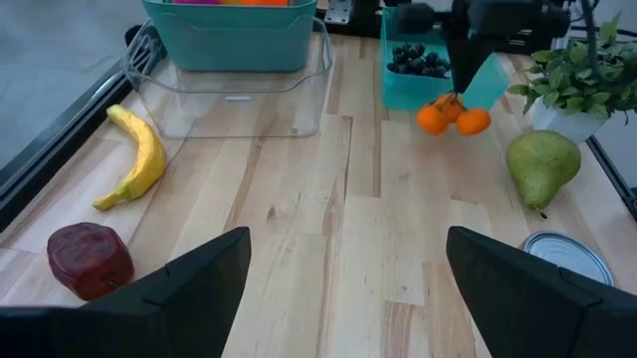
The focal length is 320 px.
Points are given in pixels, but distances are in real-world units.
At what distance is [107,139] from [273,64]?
286mm

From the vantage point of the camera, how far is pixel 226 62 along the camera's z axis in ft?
1.82

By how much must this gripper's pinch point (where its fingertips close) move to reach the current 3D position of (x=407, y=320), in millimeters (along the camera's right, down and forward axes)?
(72, 113, 196)

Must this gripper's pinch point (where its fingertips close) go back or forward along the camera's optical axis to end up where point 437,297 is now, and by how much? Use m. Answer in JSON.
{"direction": "forward", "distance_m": 0.212}

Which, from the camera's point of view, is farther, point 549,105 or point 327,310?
point 549,105

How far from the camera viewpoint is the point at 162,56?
22.12 inches

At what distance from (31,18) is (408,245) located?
349.4 cm

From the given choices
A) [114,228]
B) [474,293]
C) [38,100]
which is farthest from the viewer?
[38,100]

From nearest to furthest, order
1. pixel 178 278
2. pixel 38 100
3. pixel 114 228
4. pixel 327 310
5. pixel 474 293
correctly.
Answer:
pixel 178 278 → pixel 474 293 → pixel 327 310 → pixel 114 228 → pixel 38 100

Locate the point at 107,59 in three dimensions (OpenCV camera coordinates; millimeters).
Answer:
(-1487, -856, 2224)

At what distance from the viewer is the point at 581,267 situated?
12.51 inches

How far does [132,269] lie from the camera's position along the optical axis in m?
0.31

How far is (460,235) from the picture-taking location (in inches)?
3.91

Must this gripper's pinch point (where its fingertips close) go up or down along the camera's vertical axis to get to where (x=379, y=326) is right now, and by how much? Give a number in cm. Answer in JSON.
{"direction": "down", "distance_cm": 11.7}

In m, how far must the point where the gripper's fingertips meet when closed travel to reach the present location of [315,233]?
0.26

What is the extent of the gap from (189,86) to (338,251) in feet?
1.27

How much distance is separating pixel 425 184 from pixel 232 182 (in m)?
0.25

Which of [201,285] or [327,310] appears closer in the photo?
[201,285]

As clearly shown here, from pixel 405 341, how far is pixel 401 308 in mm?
30

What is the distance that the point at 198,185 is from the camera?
399 millimetres

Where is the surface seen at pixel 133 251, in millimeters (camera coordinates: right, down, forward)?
(-197, 73, 337)

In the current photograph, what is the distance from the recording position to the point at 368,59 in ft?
2.06

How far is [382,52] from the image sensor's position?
0.59 metres

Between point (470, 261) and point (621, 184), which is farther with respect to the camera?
point (621, 184)

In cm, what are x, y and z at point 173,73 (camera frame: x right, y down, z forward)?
(-25.8, -19.0, 56.1)

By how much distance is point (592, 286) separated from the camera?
0.07m

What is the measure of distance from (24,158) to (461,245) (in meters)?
0.50
